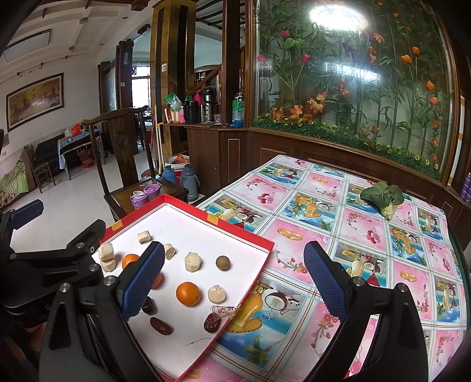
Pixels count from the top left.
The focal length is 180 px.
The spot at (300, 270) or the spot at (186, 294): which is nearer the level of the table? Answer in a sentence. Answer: Of the spot at (300, 270) and the spot at (186, 294), the spot at (300, 270) is lower.
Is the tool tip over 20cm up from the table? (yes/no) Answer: No
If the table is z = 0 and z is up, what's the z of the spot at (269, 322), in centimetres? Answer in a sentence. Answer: The spot at (269, 322) is 0.0cm above the table.
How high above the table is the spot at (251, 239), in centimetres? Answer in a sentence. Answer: Measured up from the table, the spot at (251, 239) is at 1.8cm.
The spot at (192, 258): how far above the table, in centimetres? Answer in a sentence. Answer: Relative to the table, the height of the spot at (192, 258) is 3.0cm.
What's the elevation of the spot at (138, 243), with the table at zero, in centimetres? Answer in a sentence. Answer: The spot at (138, 243) is 1.7cm above the table.
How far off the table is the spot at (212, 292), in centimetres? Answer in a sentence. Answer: Measured up from the table, the spot at (212, 292) is at 1.9cm.
